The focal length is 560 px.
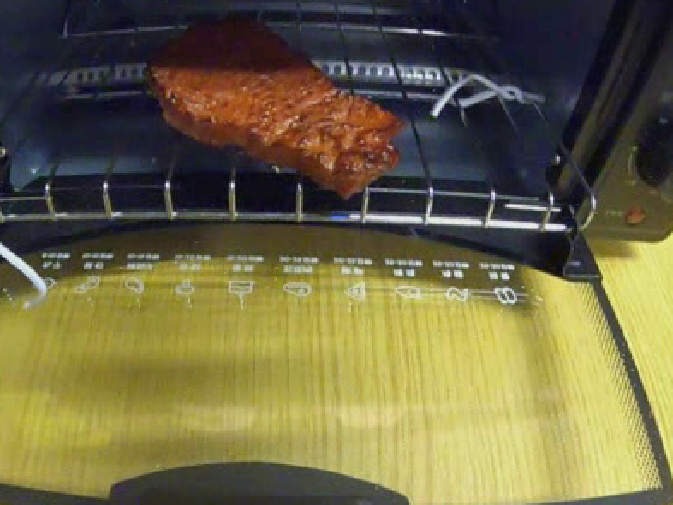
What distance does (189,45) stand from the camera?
0.682 ft

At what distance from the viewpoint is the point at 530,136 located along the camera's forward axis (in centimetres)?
25.3

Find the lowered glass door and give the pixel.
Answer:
(278, 386)

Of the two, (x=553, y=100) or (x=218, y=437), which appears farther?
(x=553, y=100)

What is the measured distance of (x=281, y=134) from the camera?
173 mm

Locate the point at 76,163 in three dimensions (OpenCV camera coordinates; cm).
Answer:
(-12.6, -5.3, 25.2)

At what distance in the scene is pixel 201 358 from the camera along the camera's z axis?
0.21 m

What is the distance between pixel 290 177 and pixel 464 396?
0.378 feet

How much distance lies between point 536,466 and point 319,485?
98mm

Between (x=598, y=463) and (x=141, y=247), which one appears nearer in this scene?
(x=598, y=463)

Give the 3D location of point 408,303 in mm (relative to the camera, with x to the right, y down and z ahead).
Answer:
(30, 24, 233)

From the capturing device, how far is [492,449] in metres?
0.19

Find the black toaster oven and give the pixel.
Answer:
[336,43]

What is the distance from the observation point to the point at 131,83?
0.27m

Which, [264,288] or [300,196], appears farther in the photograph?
[264,288]

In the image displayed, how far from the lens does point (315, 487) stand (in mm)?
135

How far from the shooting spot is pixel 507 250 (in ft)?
0.72

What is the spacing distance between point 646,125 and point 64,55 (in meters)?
0.28

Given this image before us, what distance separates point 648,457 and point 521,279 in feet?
0.35
